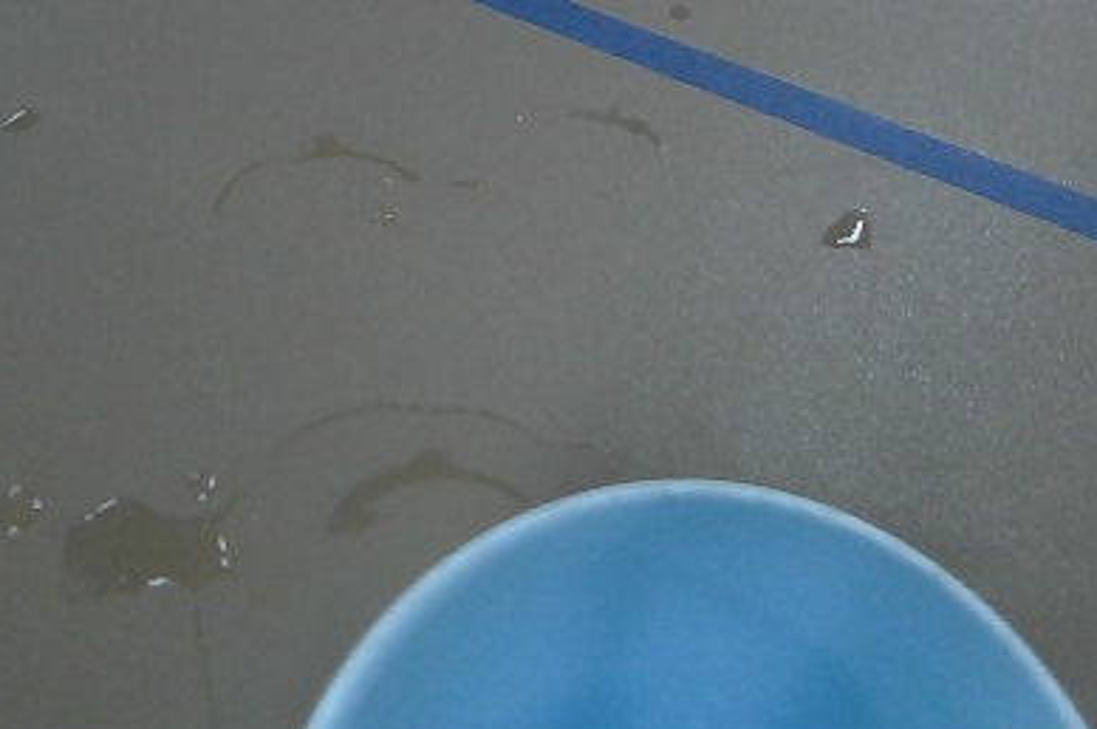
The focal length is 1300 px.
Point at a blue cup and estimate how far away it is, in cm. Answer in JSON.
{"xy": [663, 682], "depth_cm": 16.3}
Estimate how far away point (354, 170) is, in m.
0.260
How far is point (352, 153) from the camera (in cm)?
26.2
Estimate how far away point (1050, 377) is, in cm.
23.6
